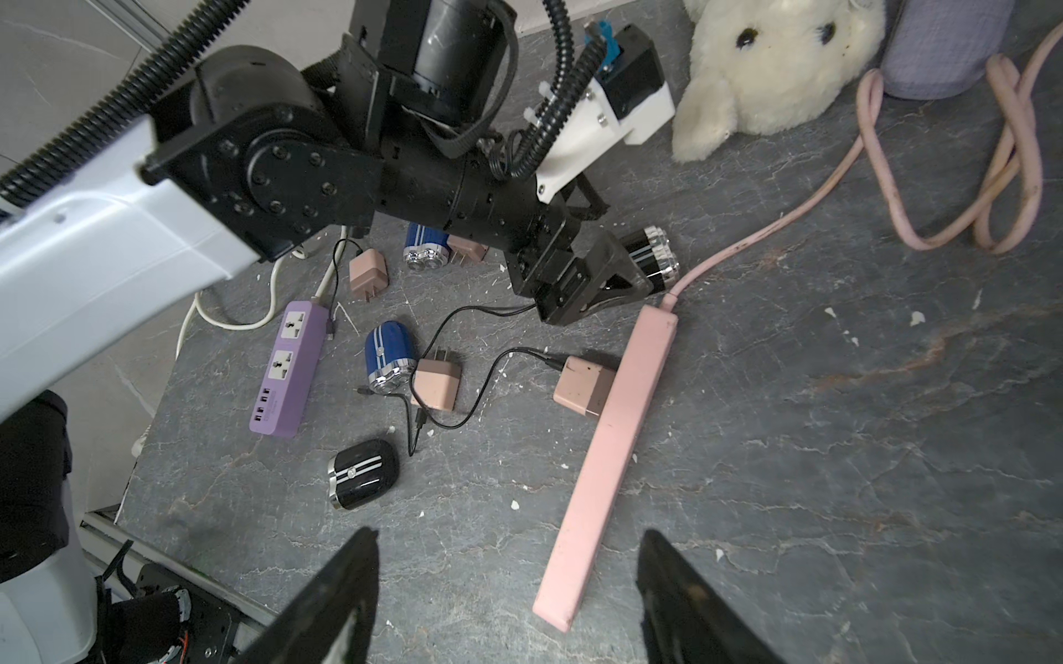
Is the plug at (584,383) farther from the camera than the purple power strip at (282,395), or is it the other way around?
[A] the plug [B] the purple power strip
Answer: B
